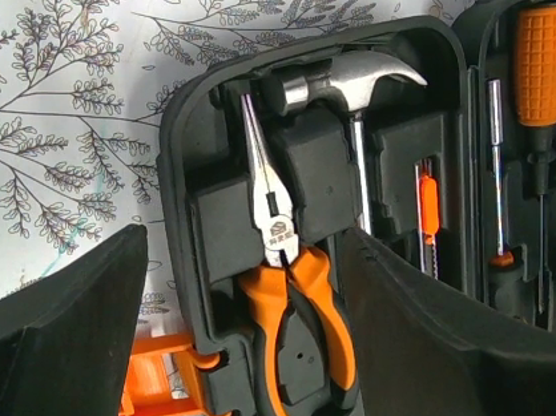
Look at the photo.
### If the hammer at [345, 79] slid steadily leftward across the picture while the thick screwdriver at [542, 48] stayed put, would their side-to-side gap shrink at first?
no

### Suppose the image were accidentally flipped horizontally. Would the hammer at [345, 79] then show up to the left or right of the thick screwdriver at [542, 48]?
right

